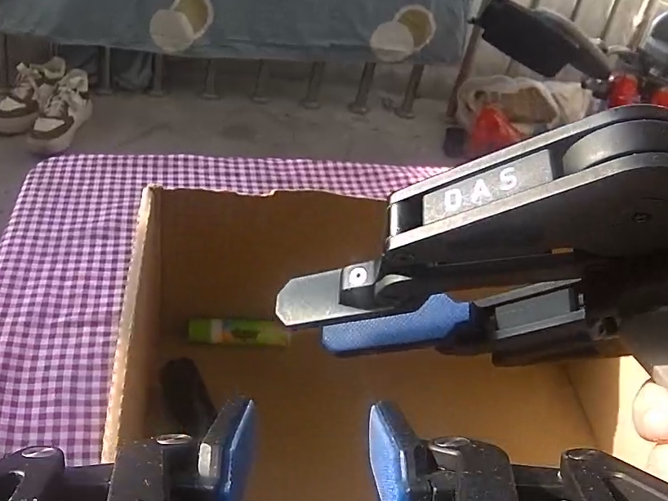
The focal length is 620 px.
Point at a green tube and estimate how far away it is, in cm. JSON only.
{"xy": [237, 333], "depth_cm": 36.5}
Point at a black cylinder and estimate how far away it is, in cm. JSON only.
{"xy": [186, 394], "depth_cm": 31.7}
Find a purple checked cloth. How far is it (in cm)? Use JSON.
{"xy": [43, 288], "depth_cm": 37.7}
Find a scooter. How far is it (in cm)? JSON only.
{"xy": [639, 76], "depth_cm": 127.3}
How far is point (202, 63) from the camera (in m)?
1.49
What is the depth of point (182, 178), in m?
0.50
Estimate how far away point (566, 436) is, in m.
0.36
